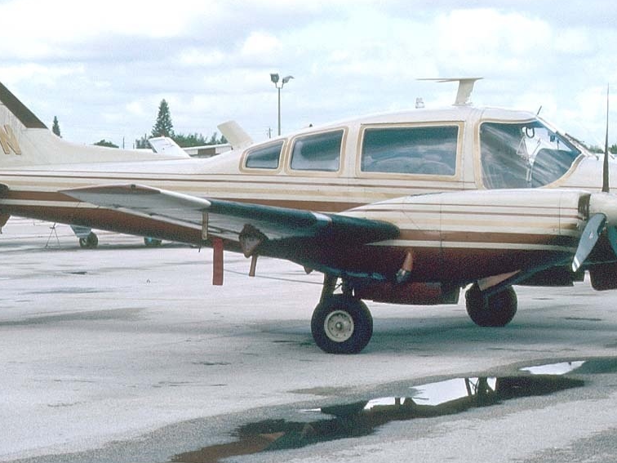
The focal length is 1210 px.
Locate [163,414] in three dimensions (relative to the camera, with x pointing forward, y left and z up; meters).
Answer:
(9.00, 1.08, -1.37)

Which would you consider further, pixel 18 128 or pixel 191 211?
pixel 18 128

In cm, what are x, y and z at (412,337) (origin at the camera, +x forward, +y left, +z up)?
(1366, -117, -120)

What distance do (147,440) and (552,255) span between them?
16.8 feet

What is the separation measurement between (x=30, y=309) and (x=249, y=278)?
245 inches

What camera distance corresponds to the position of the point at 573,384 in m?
10.2

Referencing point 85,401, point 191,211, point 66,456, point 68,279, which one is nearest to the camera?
point 66,456

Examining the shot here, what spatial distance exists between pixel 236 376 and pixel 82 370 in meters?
1.55

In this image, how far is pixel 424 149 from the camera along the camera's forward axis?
12814 millimetres

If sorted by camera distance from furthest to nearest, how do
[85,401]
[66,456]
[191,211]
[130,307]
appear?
[130,307] → [191,211] → [85,401] → [66,456]

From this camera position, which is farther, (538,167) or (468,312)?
(468,312)

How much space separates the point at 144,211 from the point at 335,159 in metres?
2.33

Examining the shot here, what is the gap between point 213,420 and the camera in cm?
871

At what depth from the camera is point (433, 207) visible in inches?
470

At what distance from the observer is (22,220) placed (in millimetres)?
59862

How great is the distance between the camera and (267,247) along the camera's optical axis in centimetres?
1250

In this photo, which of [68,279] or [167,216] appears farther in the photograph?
[68,279]

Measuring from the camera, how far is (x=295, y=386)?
33.6 feet

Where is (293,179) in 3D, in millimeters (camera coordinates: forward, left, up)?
(13317, 166, 574)

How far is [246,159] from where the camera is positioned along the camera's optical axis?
13.7 meters

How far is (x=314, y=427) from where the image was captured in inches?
331

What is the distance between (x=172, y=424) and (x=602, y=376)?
13.3 feet

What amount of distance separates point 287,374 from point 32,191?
204 inches
